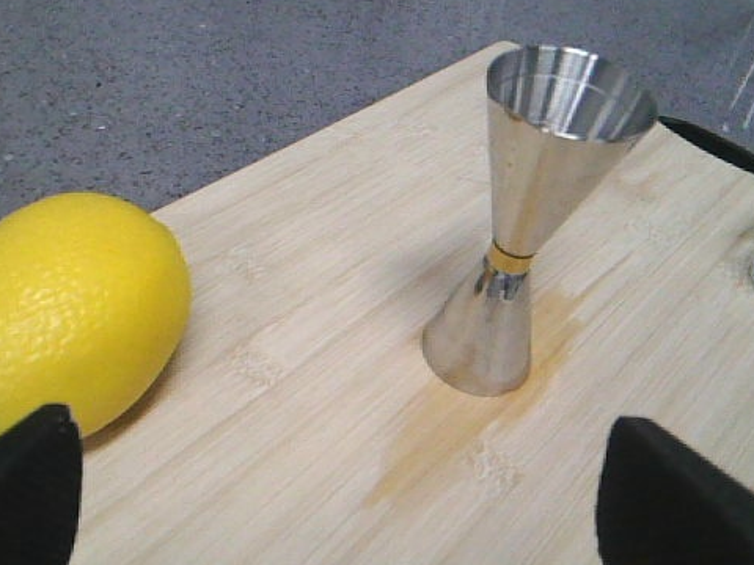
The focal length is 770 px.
### Can you tell how far the jigger @ (564, 112) is from the camera?
1. 0.43m
2. 0.22m
2

### Can you tell how far the wooden board @ (376, 507) is from the camera?
1. 0.06m
2. 0.24m
3. 0.12m
4. 0.46m
2

### Can you tell how far the lemon @ (62, 306) is from the camera?
1. 0.31m
2. 0.21m
2

### Quick one: lateral offset from the jaws to the lemon @ (62, 306)?
1. 0.07m to the right
2. 0.07m to the left
2

### In the wrist view, how should the gripper be shifted to sit in line with the wooden board @ (376, 507)?
1. 0.01m to the right; 0.09m down
2. 0.01m to the right; 0.09m up
1

### How much should the claw move across and up or down to aim at the jigger @ (564, 112)?
1. 0.06m to the right; 0.03m up
2. 0.06m to the left; 0.03m up
3. 0.06m to the left; 0.03m down
4. 0.06m to the right; 0.03m down
1

